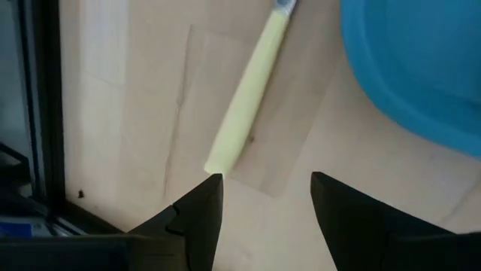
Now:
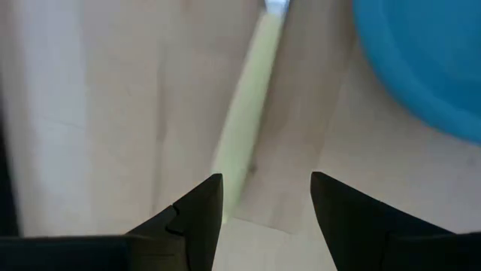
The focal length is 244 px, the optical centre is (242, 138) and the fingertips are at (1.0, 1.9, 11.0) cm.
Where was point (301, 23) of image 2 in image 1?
[304, 21]
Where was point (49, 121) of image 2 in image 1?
[95, 78]
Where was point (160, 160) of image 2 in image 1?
[177, 121]
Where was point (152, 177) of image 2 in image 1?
[169, 134]
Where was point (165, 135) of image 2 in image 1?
[184, 101]
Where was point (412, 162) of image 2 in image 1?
[383, 150]
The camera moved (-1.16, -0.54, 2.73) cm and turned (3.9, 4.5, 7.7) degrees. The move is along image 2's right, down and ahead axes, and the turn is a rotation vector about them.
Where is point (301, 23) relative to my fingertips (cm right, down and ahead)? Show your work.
In image 1: (304, 21)
Lens distortion: small
Corrected for the turn = (304, 21) rotated by (-3.9, -4.5, -7.7) degrees = (268, 37)
Disparity in x = 268 - 301 = -33 px
Pixels from centre = 268 - 242 = 26 px
Depth = (focal length * move right - pixels from centre * move ahead) / disparity = (244 * (-1.16) - 26 * 2.73) / (-33) = (-283.04 - 70.98) / (-33) = -354.02 / (-33) = 10.7 cm
Right of the camera = (x - centre x) * depth / focal length = (301 - 242) * 10.7 / 244 = 2.6 cm
Down from the camera = (y - centre y) * depth / focal length = (23 - 138) * 10.7 / 244 = -5.0 cm
Offset = (right, down, depth) - fingertips = (2.6, -5.0, 10.7) - (1.0, 1.9, 11.0) = (1.6, -6.9, -0.3) cm
Is that point where the fingertips would close? no
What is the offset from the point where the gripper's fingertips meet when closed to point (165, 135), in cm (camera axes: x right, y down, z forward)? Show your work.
In image 1: (184, 101)
Lens distortion: small
Corrected for the turn = (184, 101) rotated by (-3.9, -4.5, -7.7) degrees = (160, 127)
Disparity in y = 127 - 135 = -8 px, too small to triangulate
Depth ≈ 13.7 cm
Right of the camera = (x - centre x) * depth / focal length = (165 - 242) * 13.7 / 244 = -4.3 cm
Down from the camera = (y - centre y) * depth / focal length = (135 - 138) * 13.7 / 244 = -0.2 cm
Offset = (right, down, depth) - fingertips = (-4.3, -0.2, 13.7) - (1.0, 1.9, 11.0) = (-5.3, -2.1, 2.7) cm
Is that point where the fingertips would close? no
